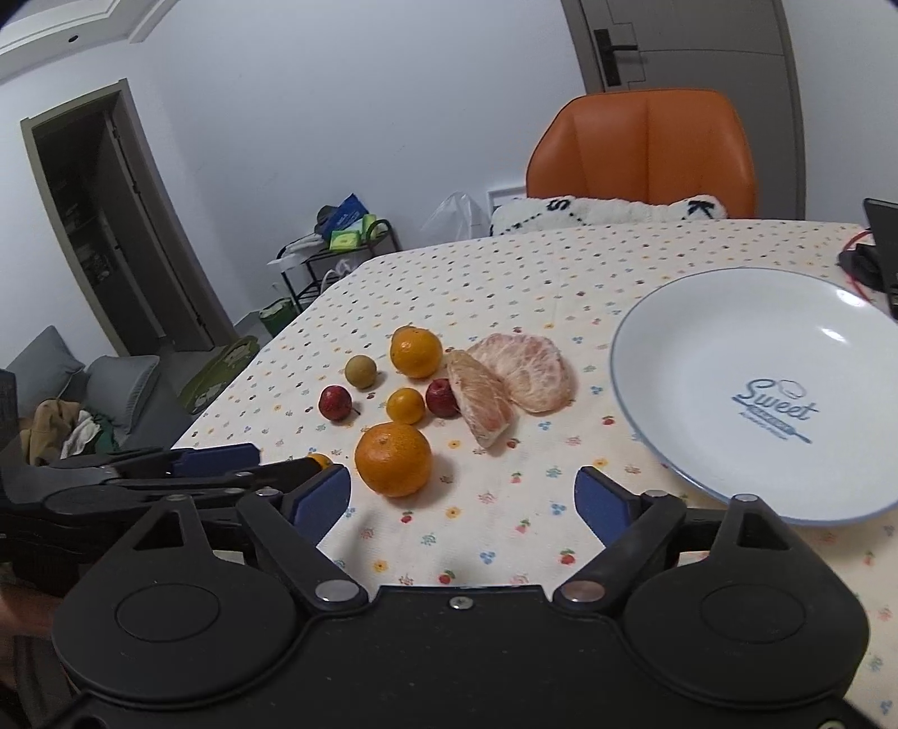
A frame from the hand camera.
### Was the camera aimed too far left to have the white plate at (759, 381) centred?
yes

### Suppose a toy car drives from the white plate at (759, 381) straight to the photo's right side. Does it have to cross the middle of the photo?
no

